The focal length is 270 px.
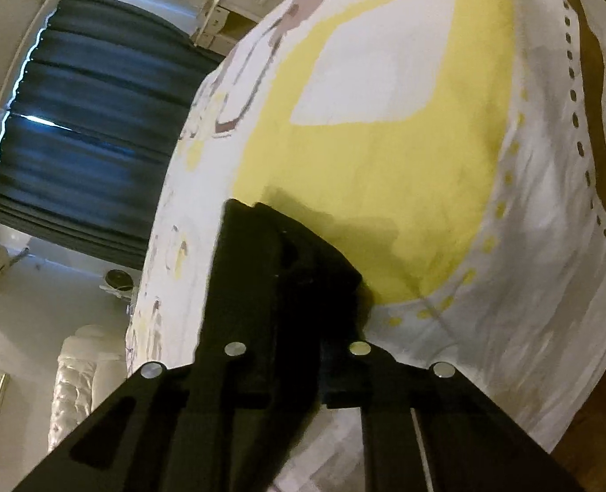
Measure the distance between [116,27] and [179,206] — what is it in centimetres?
309.6

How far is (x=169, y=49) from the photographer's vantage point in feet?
7.012

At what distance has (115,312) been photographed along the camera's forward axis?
7.213 ft

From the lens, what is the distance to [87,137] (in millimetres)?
2089

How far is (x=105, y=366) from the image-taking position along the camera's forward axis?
4.482 feet

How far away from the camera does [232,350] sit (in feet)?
0.260

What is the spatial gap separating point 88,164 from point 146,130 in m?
0.783

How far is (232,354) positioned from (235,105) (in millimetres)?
346

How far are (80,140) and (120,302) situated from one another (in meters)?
1.821

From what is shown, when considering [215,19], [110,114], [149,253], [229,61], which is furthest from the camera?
[110,114]

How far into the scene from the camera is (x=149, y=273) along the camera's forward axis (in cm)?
95.0

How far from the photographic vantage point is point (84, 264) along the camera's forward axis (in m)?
2.522

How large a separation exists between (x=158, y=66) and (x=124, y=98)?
1.661 feet

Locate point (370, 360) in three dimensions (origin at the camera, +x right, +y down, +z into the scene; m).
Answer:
(0.020, 0.034, 0.075)

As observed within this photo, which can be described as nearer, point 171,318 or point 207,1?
point 171,318

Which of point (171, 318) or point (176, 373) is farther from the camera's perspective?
point (171, 318)

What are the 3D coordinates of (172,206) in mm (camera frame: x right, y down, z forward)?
(-363, -105, 694)

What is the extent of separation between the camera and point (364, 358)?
7.6 centimetres

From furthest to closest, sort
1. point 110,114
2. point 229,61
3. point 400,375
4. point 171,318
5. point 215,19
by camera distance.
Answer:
point 110,114, point 215,19, point 229,61, point 171,318, point 400,375

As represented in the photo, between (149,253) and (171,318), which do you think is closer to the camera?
(171,318)

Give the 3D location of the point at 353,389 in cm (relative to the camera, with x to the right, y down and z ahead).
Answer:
(1.4, 3.9, 6.6)

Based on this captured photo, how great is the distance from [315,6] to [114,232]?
10.715 ft

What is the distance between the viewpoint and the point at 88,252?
8.221 ft
